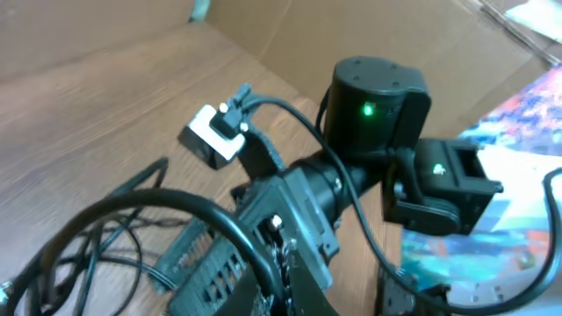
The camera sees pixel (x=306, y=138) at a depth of 76.3 centimeters.
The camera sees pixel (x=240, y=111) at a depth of 20.2 centimeters.
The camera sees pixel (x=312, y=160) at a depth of 23.5 centimeters.
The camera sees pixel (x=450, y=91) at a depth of 75.0 centimeters.
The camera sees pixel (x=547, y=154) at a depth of 76.2 centimeters.
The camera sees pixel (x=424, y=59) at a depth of 73.0 centimeters.
